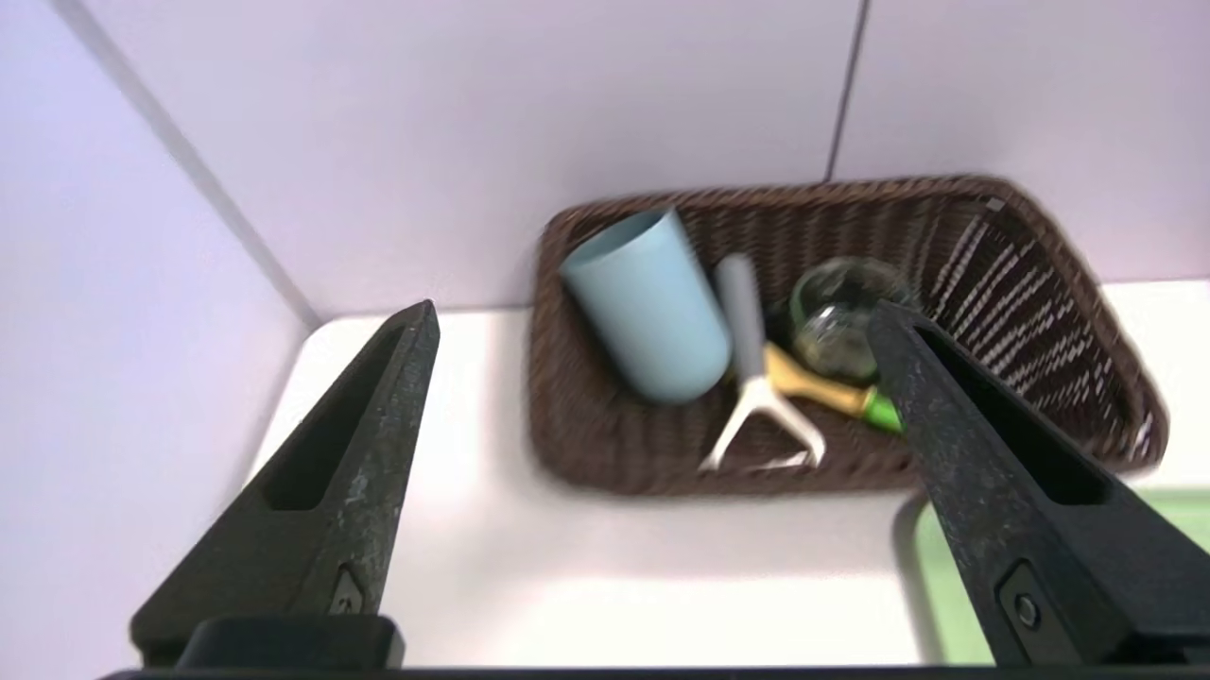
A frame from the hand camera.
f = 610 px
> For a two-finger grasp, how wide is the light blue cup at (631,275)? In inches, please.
Approx. 2.8 inches.
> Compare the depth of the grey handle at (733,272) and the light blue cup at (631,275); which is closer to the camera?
The light blue cup.
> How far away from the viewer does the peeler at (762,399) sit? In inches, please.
Approx. 14.7 inches.
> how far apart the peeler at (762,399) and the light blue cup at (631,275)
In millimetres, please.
Approx. 115 millimetres.
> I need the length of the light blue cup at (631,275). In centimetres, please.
Approx. 11.8 centimetres.
